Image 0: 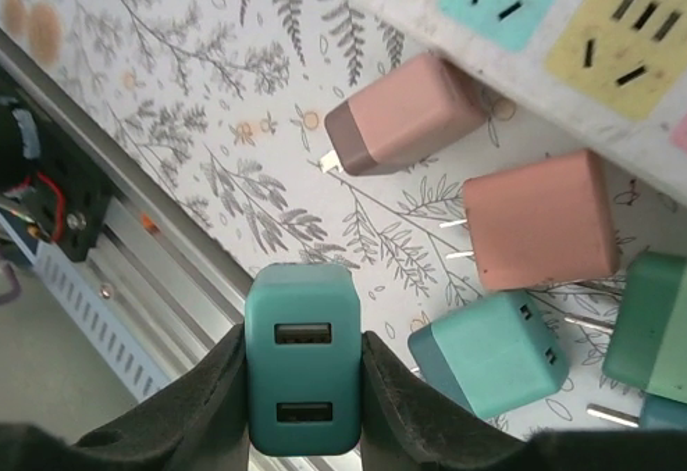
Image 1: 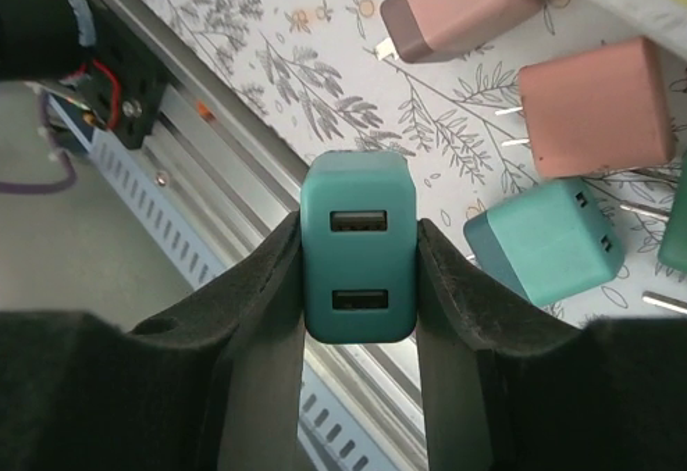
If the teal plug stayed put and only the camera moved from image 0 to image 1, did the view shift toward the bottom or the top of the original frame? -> the bottom
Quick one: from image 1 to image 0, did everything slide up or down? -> down
